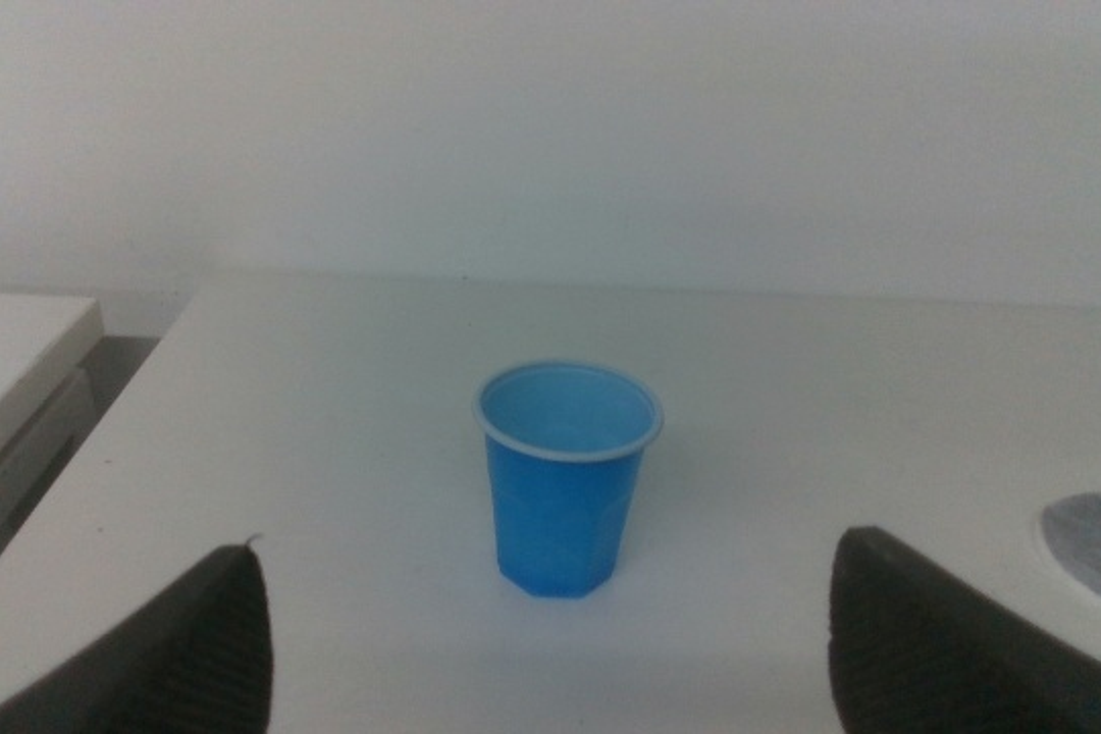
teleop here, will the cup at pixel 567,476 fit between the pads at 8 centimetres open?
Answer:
yes
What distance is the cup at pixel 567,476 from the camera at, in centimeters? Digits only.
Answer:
32.6
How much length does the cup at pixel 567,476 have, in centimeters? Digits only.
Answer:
9.3
